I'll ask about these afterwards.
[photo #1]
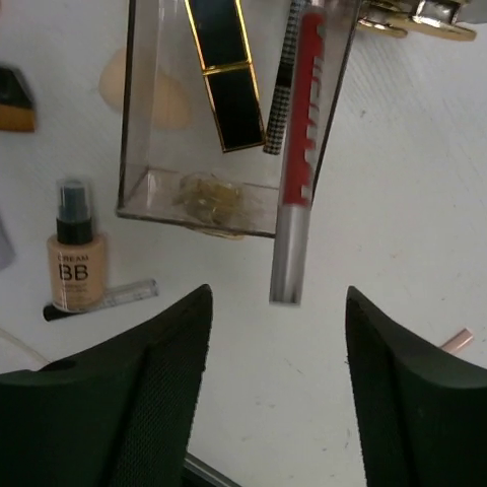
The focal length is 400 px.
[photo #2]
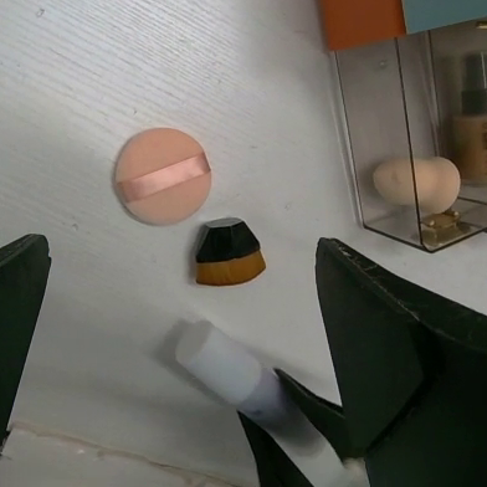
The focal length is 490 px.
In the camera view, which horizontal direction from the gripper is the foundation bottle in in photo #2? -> right
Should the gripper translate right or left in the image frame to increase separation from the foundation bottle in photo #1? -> right
